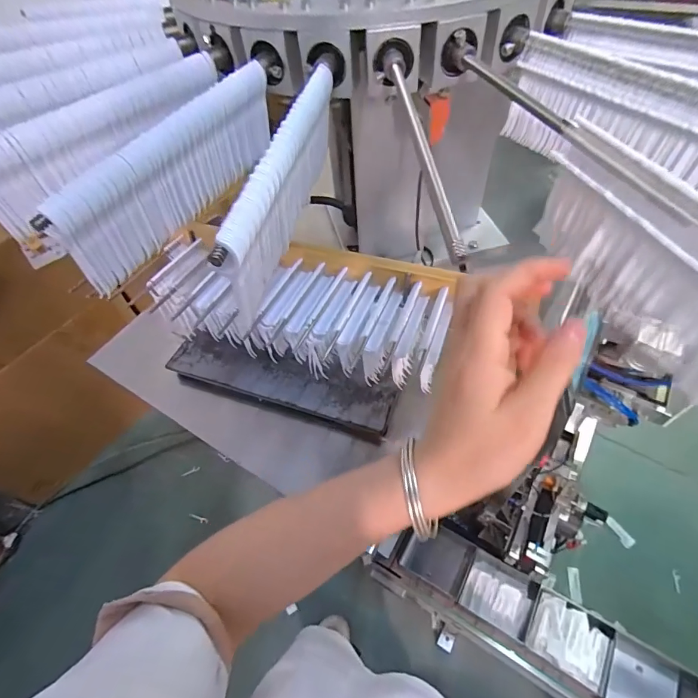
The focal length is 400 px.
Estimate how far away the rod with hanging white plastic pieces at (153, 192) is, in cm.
29.2
